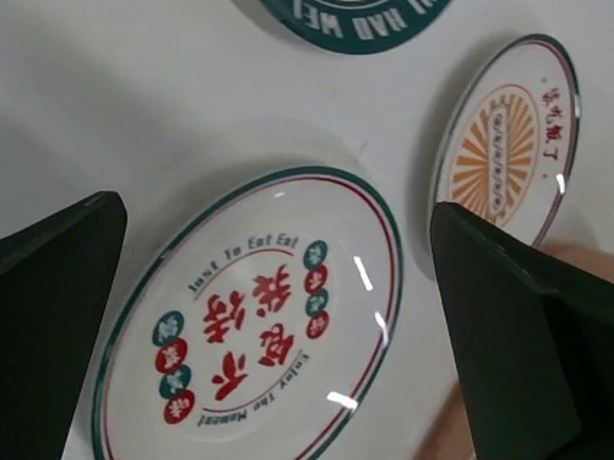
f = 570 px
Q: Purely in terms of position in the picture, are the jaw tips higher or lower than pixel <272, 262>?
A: Higher
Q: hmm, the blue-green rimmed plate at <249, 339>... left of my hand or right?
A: Left
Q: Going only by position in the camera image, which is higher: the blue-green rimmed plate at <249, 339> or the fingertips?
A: The fingertips
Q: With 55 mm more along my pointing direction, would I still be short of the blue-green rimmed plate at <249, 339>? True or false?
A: False
